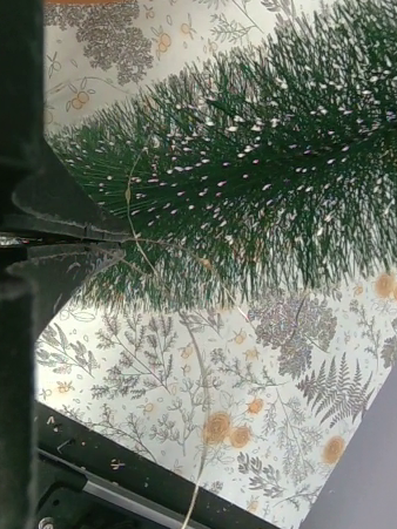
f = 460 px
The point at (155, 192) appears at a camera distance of twenty centimetres.
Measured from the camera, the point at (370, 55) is fifteen centimetres away.
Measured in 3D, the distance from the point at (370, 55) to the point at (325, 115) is two centimetres.
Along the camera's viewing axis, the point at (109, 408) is forty-four centimetres out.
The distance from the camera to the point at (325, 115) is sixteen centimetres.
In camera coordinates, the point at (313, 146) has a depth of seventeen centimetres.
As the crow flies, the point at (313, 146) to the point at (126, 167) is eight centimetres.
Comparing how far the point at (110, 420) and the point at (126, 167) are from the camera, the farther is the point at (110, 420).
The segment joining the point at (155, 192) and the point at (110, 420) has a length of thirty-two centimetres.
